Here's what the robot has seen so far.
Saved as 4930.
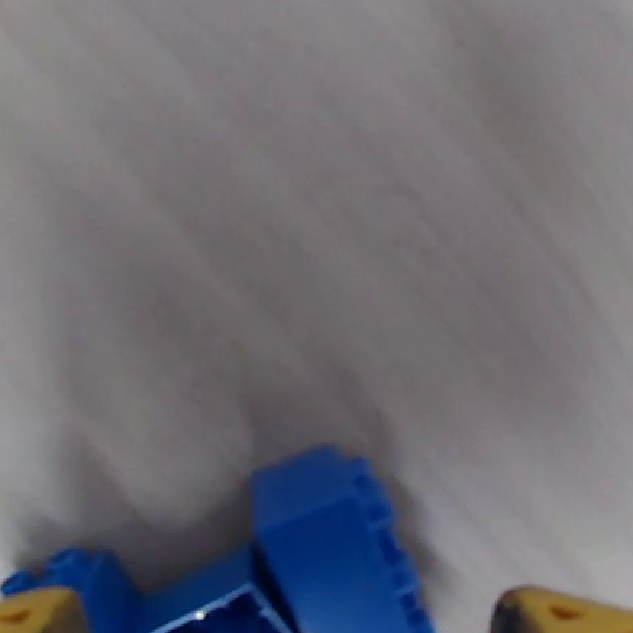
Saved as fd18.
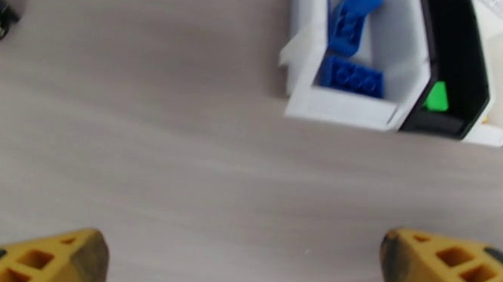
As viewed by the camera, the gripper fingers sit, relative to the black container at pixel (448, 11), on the left.
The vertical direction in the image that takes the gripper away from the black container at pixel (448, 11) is down.
